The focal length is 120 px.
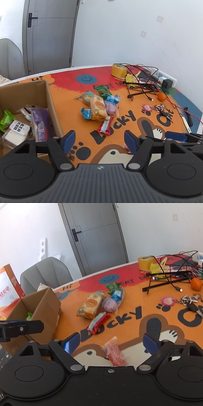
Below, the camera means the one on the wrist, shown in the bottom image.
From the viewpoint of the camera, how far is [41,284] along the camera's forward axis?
3.075ft

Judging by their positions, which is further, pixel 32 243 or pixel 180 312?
pixel 32 243

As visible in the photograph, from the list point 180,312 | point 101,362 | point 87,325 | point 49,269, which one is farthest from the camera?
point 49,269

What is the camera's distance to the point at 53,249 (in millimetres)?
1707

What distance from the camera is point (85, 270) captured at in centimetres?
202.4

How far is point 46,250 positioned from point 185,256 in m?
1.941

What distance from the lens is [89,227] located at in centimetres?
161.1

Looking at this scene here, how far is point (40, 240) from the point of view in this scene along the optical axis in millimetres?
1559

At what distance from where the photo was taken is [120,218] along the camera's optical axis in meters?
1.497

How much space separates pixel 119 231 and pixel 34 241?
4.873 feet

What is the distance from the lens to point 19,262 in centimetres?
165.6

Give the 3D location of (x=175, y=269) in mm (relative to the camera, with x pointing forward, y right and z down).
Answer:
(402, 305, -150)

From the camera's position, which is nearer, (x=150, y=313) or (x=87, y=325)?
(x=150, y=313)

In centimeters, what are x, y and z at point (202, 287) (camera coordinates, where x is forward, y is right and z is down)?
(28.5, 34.2, -6.1)

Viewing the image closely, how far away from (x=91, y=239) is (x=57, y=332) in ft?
6.001

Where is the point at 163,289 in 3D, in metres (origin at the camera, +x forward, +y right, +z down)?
(0.341, 0.201, -0.050)

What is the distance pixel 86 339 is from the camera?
27.8 cm

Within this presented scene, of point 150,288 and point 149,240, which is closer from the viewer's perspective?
point 150,288

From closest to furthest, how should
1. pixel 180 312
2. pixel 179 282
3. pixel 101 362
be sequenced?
pixel 101 362 < pixel 180 312 < pixel 179 282

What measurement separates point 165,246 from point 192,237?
13.73 inches

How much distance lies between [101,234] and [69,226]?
1.804 ft

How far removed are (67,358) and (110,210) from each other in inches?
84.05

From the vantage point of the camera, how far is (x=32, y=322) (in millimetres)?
138
